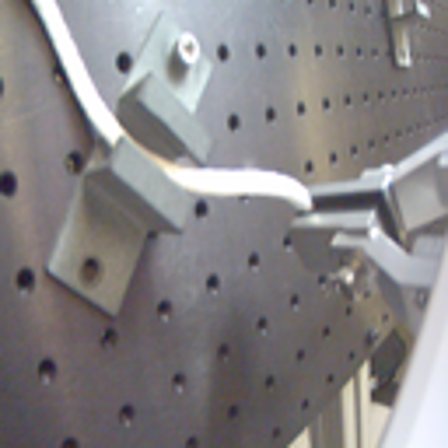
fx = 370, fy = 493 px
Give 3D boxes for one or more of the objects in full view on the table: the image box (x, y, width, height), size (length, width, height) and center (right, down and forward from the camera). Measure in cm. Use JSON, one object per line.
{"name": "gray bracket", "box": [49, 140, 140, 175], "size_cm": [3.7, 3.1, 2.9], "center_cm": [-3.6, 0.3, 11.8]}
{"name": "gray bracket", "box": [119, 14, 95, 150], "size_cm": [4.3, 2.9, 2.9], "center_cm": [-1.7, -4.0, 13.3]}

